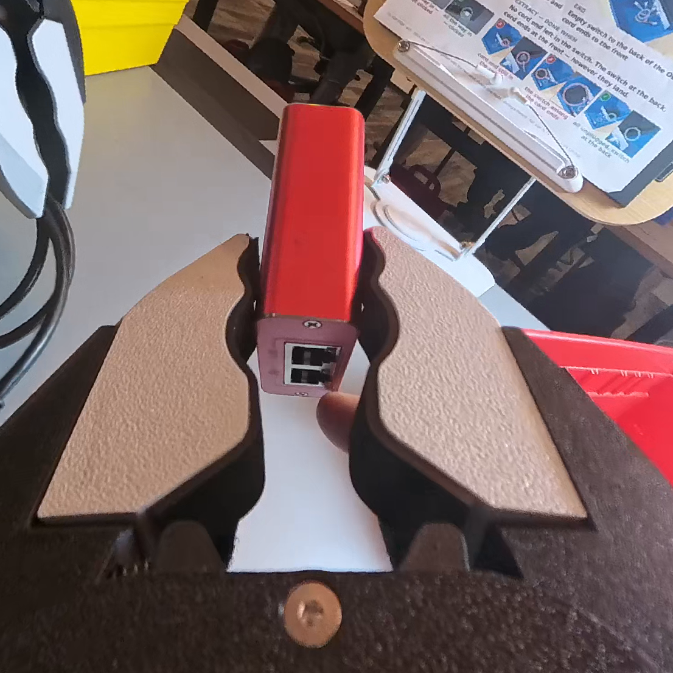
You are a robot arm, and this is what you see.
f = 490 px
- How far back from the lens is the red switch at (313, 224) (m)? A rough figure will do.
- 0.11m.
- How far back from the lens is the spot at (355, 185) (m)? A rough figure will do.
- 0.12m.
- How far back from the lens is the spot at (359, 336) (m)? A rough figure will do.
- 0.11m.
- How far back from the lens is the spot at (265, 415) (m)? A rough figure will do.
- 0.29m.
